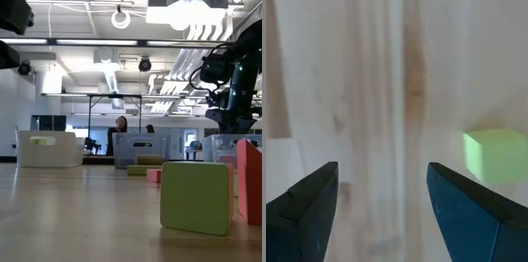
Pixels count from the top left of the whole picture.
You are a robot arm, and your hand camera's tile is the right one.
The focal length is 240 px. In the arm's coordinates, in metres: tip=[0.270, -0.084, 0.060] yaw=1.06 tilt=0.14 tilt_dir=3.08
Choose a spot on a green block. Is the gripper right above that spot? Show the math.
Green block: pixel (497, 154)
Where the gripper would land: (384, 136)
Gap right in the image ~ 0.075 m
Gap up in the image ~ -0.006 m
Image right, in the arm's axes = (cos(yaw), sin(yaw)) = (cos(1.06), sin(1.06)) = (0.489, 0.872)
Image up, in the arm's axes = (-sin(yaw), cos(yaw)) = (-0.872, 0.489)
Move = gap right * image right + gap up * image up = 0.075 * (0.489, 0.872) + (-0.006) * (-0.872, 0.489) = (0.042, 0.062) m
Goal = tip + move = (0.270, -0.084) + (0.042, 0.062) = (0.312, -0.022) m
Length of the move = sqrt(0.042**2 + 0.062**2) = 0.075 m
Lined up (within 0.02 m)? 0.075 >= 0.02, so no
